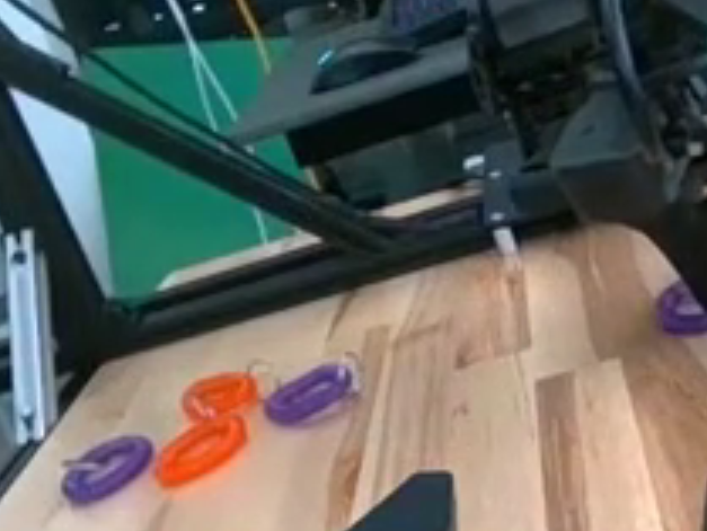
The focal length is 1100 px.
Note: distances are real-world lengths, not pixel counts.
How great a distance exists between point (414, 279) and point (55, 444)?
0.809 ft

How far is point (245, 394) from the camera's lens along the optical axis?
650 millimetres

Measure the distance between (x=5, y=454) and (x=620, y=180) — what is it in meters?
0.43

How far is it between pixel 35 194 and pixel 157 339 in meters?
0.13

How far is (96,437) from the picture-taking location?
675 mm

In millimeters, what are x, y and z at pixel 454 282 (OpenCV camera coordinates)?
(66, 11, 704)

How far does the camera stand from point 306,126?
3.630 feet

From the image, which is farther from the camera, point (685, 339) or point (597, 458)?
point (685, 339)

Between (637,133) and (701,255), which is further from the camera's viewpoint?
(701,255)

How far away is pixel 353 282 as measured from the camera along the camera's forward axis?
771 mm

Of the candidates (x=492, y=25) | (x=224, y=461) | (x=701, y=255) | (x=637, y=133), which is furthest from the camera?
(x=492, y=25)

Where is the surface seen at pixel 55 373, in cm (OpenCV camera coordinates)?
(-20.2, 7.6, 78.9)

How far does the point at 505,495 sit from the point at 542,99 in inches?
13.96

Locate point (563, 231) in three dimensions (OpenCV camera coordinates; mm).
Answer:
(140, -22, 723)

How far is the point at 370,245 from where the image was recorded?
78.0 centimetres

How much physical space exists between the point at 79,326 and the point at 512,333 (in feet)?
1.10

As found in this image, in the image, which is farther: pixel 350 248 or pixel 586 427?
pixel 350 248

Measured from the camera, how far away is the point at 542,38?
692 millimetres

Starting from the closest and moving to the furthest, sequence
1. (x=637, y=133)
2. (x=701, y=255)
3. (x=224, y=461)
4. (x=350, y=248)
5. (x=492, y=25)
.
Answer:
(x=637, y=133)
(x=701, y=255)
(x=224, y=461)
(x=492, y=25)
(x=350, y=248)

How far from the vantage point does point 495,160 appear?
771mm

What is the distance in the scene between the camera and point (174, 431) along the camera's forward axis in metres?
0.64

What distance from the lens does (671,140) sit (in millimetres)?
444

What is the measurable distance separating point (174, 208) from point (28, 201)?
181.6 cm
